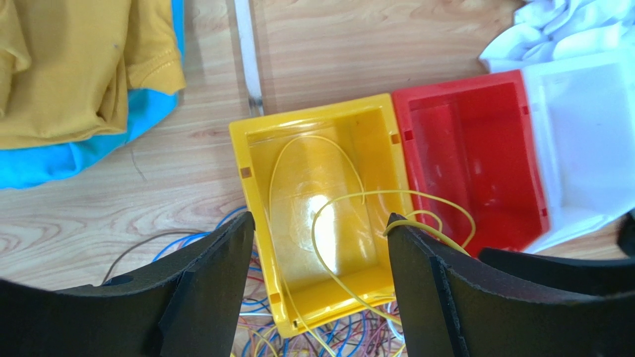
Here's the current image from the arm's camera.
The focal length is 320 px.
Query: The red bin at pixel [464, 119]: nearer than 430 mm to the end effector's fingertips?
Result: yes
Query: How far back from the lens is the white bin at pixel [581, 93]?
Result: 332 mm
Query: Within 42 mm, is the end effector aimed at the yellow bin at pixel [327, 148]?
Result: no
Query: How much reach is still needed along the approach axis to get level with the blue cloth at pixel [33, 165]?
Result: 57 mm
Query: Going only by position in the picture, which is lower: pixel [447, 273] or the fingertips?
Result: pixel [447, 273]
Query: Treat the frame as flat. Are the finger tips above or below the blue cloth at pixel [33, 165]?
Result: below
